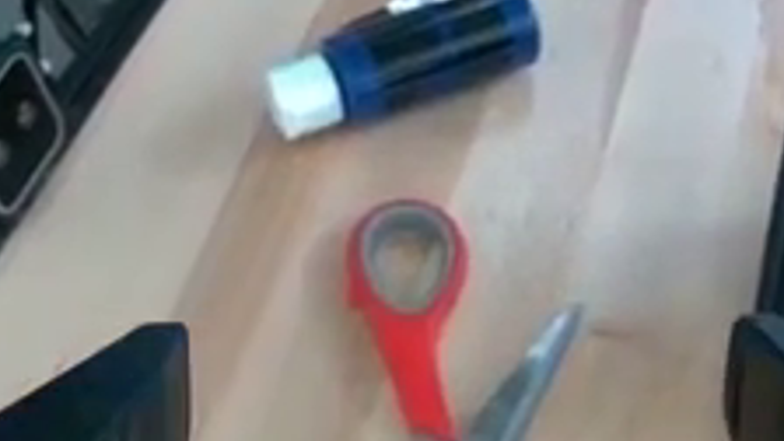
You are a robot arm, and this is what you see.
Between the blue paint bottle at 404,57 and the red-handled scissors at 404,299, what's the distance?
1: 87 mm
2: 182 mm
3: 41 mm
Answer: 1
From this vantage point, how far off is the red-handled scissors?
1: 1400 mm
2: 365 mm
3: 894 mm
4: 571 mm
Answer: 2
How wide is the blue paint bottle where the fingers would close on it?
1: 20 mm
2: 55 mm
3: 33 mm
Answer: 3
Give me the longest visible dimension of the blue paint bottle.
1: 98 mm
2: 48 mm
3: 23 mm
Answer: 1
